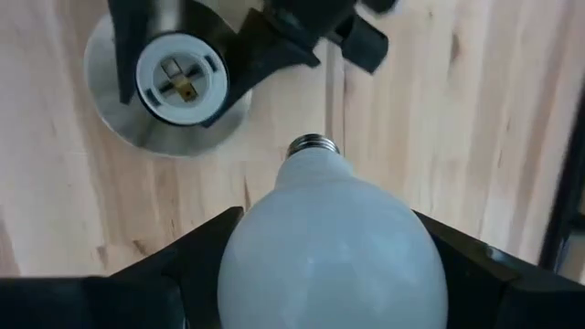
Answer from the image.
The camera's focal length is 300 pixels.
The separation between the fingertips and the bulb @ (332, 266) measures 4.5 centimeters.
